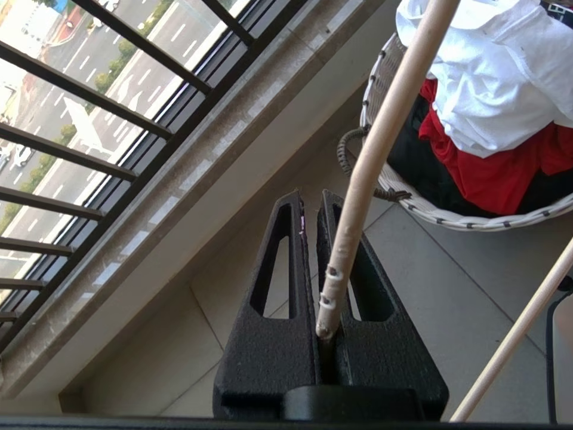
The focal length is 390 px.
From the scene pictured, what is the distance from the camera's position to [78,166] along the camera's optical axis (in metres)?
0.817

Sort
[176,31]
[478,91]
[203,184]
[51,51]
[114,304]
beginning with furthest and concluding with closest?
[114,304], [203,184], [176,31], [51,51], [478,91]

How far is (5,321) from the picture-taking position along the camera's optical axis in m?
0.970

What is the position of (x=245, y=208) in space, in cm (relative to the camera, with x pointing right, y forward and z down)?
(-11.1, 104.1, -1.8)

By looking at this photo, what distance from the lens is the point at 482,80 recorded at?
446 mm

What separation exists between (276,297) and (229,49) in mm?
603

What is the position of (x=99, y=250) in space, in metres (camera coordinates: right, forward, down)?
(-0.464, 0.945, 0.088)

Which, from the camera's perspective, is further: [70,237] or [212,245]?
[212,245]

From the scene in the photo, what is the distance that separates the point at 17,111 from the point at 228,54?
0.401m

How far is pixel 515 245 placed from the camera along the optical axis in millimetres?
776

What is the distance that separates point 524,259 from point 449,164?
0.344 m

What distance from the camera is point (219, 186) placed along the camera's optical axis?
90.3 centimetres

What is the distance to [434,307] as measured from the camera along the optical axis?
0.825m

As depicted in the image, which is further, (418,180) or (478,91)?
(418,180)

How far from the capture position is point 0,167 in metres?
0.714

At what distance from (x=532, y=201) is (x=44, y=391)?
1380 mm

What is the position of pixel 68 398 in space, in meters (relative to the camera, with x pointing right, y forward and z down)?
(-0.722, 1.250, 0.608)

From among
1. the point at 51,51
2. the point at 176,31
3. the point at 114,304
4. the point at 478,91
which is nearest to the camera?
the point at 478,91

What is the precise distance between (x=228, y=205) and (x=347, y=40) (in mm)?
468

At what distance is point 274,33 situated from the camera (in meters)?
0.773

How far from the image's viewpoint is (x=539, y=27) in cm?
40.4

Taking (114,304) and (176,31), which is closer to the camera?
(176,31)

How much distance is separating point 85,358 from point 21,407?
0.220 meters
